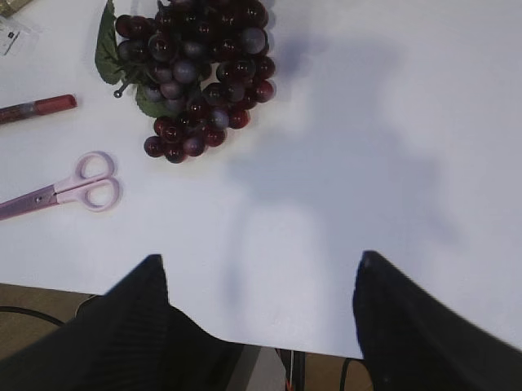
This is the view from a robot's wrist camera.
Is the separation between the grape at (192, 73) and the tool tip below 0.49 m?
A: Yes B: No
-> A: Yes
